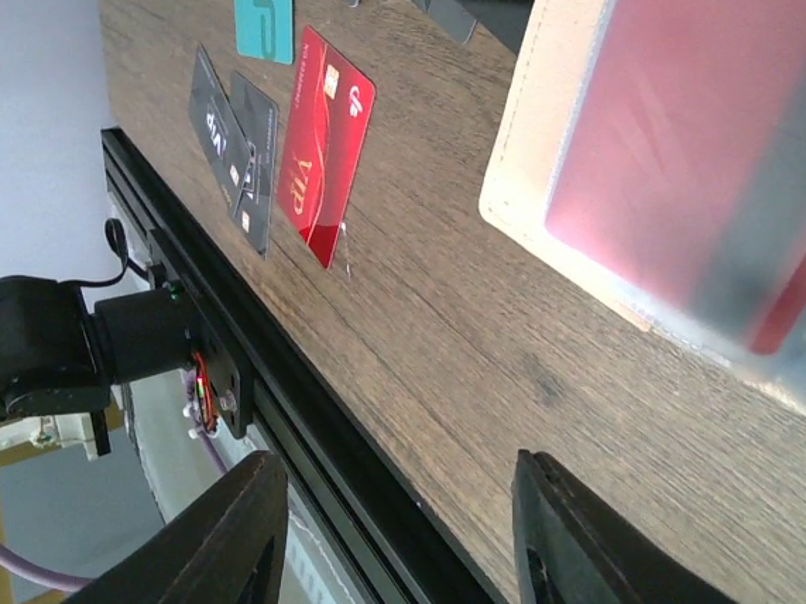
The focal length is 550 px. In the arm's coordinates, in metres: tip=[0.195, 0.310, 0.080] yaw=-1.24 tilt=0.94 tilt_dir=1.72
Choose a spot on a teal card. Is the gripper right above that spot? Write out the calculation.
Teal card: pixel (257, 44)
Where the gripper would land: (624, 379)
Error right in the image ~ -0.190 m
Error up in the image ~ 0.095 m
Image right, in the arm's axes = (cos(yaw), sin(yaw)) = (cos(-1.24), sin(-1.24)) = (0.325, -0.946)
Image up, in the arm's axes = (-sin(yaw), cos(yaw)) = (0.946, 0.325)
Move = error right * image right + error up * image up = -0.190 * (0.325, -0.946) + 0.095 * (0.946, 0.325) = (0.028, 0.211) m
Target = tip + move = (0.195, 0.310) + (0.028, 0.211) = (0.223, 0.521) m
Distance to move = sqrt(0.028**2 + 0.211**2) = 0.213 m
Lined up (within 0.02 m)? 0.213 >= 0.02, so no
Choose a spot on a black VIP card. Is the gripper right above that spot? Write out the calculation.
Black VIP card: pixel (254, 109)
Where the gripper would land: (624, 379)
Error right in the image ~ -0.203 m
Error up in the image ~ 0.067 m
Image right, in the arm's axes = (cos(yaw), sin(yaw)) = (cos(-1.24), sin(-1.24)) = (0.325, -0.946)
Image up, in the arm's axes = (-sin(yaw), cos(yaw)) = (0.946, 0.325)
Move = error right * image right + error up * image up = -0.203 * (0.325, -0.946) + 0.067 * (0.946, 0.325) = (-0.003, 0.214) m
Target = tip + move = (0.195, 0.310) + (-0.003, 0.214) = (0.192, 0.524) m
Distance to move = sqrt((-0.003)**2 + 0.214**2) = 0.214 m
Lined up (within 0.02 m)? 0.214 >= 0.02, so no
